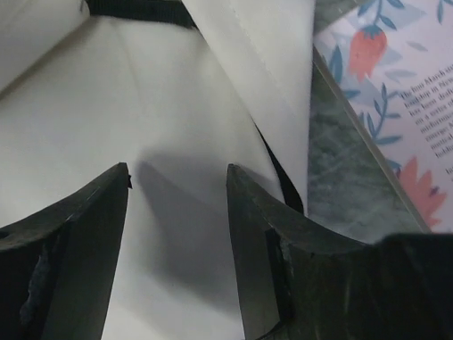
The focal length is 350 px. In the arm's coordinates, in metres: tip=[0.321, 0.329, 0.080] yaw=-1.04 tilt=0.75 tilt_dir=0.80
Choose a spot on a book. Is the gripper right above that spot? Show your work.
Book: at (394, 55)
Where the gripper would land: (180, 169)
Error right in the image ≈ 0.092 m
Error up in the image ≈ 0.049 m
Image right, in the arm's axes = (cos(yaw), sin(yaw)) = (cos(-1.04), sin(-1.04)) = (0.506, -0.862)
Image up, in the arm's axes = (-sin(yaw), cos(yaw)) = (0.862, 0.506)
Move = error right × image right + error up × image up = 0.092 × (0.506, -0.862) + 0.049 × (0.862, 0.506) = (0.089, -0.055) m
Target = tip + move = (0.321, 0.329) + (0.089, -0.055) = (0.410, 0.274) m
Length of the move = √(0.089² + (-0.055)²) = 0.105 m
Lined up (within 0.02 m)? 0.105 ≥ 0.02, so no
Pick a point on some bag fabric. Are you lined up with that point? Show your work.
Bag fabric: at (26, 94)
Where the gripper would land: (180, 169)
Error right in the image ≈ -0.076 m
Error up in the image ≈ 0.033 m
Image right, in the arm's axes = (cos(yaw), sin(yaw)) = (cos(-1.04), sin(-1.04)) = (0.506, -0.862)
Image up, in the arm's axes = (-sin(yaw), cos(yaw)) = (0.862, 0.506)
Move = error right × image right + error up × image up = -0.076 × (0.506, -0.862) + 0.033 × (0.862, 0.506) = (-0.010, 0.082) m
Target = tip + move = (0.321, 0.329) + (-0.010, 0.082) = (0.311, 0.411) m
Length of the move = √((-0.010)² + 0.082²) = 0.083 m
Lined up (within 0.02 m)? 0.083 ≥ 0.02, so no
